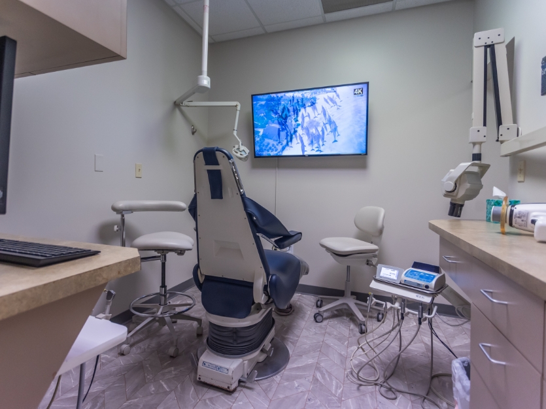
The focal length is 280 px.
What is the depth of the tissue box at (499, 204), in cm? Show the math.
Edge pixels: (486, 202), (520, 202)
Real span ≈ 18.6 cm
Span in the image = 520 − 486 = 34 px
Depth = focal length × real span / span in the image = 280 × 18.6 / 34 = 153.2 cm
